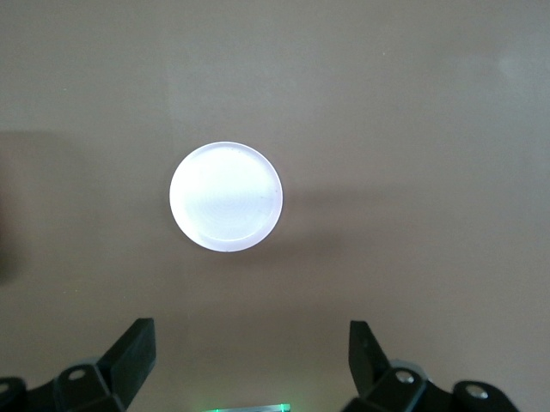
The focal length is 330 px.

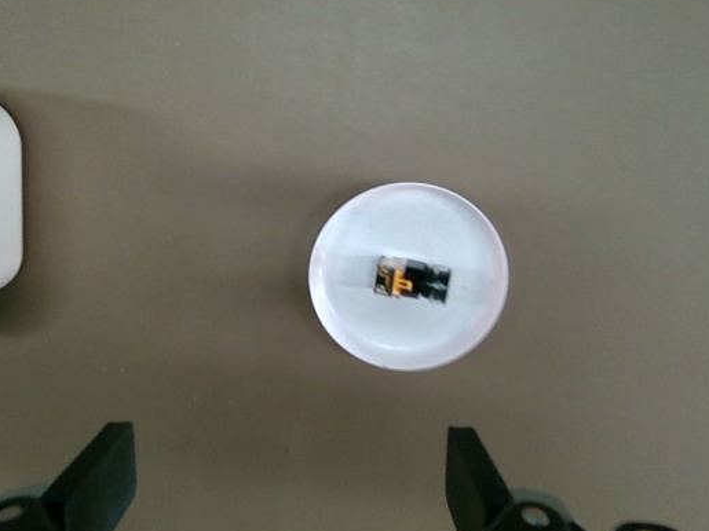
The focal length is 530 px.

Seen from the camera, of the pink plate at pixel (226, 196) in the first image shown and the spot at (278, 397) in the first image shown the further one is the spot at (278, 397) in the first image shown.
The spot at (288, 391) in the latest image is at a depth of 22 inches.
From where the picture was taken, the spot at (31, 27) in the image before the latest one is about 20 inches away.
